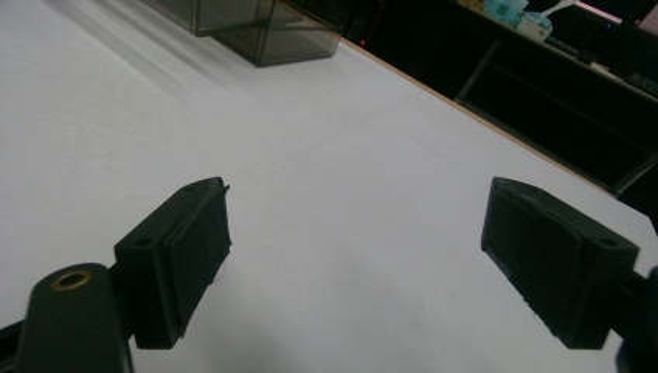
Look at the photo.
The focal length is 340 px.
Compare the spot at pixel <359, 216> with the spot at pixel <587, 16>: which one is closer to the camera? spot at pixel <359, 216>
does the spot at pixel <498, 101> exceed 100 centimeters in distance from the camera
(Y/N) Y.
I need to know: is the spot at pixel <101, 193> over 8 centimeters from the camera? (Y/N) Y.
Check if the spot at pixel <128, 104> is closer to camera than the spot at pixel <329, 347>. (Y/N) N.
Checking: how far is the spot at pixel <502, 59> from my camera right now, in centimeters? 144.1
